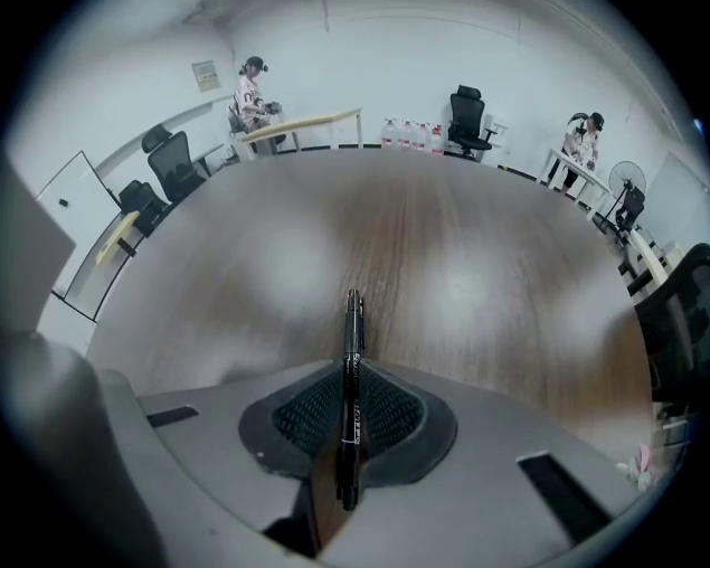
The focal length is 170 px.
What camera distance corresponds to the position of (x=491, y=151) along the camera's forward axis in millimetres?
1687

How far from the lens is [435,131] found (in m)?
1.295

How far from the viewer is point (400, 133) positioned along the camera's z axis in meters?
1.557

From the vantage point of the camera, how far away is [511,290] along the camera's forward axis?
15.6cm

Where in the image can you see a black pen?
[353,377]
